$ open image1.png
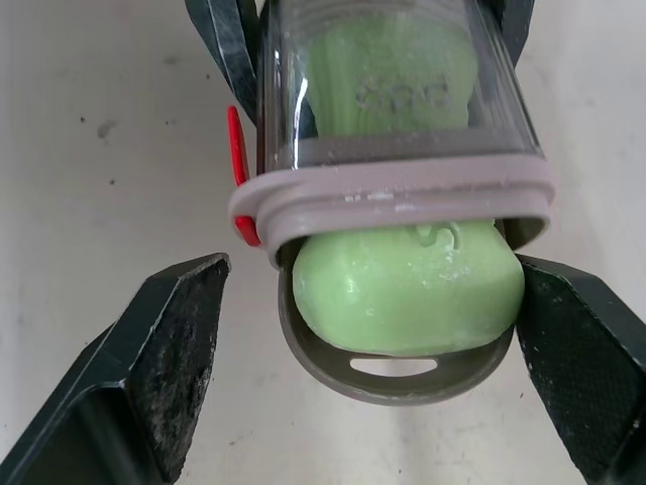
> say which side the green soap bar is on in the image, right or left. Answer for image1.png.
Right.
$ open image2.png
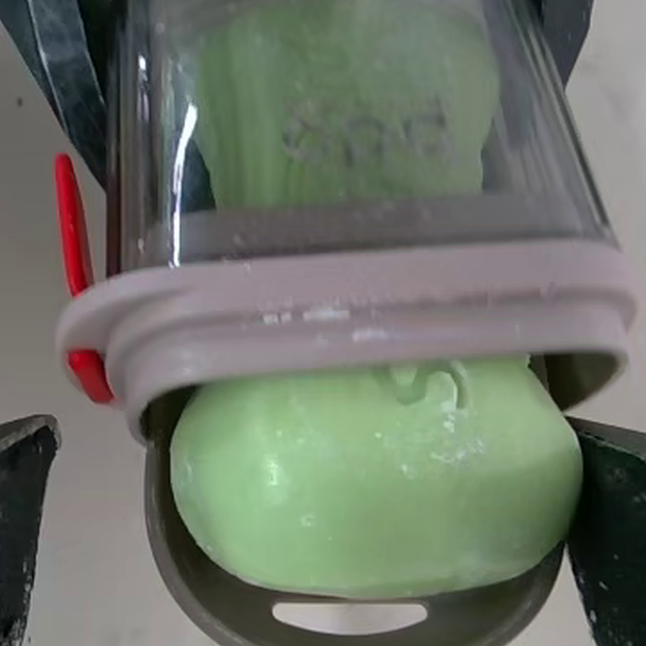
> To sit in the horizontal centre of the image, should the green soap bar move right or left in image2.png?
Left.
